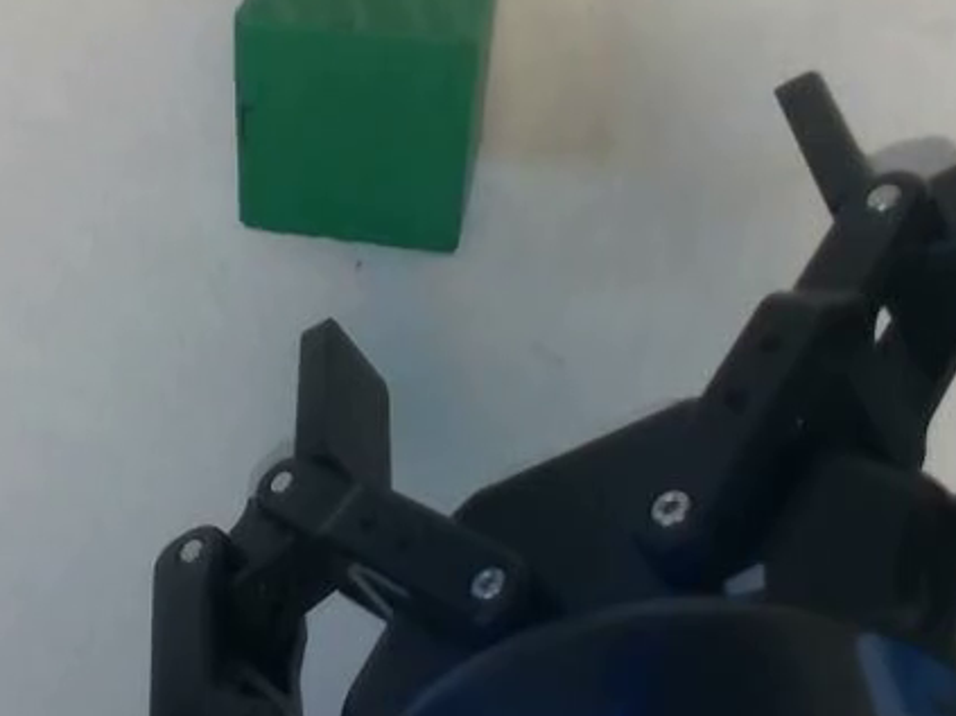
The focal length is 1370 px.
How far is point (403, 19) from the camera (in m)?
0.274
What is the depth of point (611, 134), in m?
0.326
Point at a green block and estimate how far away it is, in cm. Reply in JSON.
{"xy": [362, 86], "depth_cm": 27.5}
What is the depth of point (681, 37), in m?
0.309
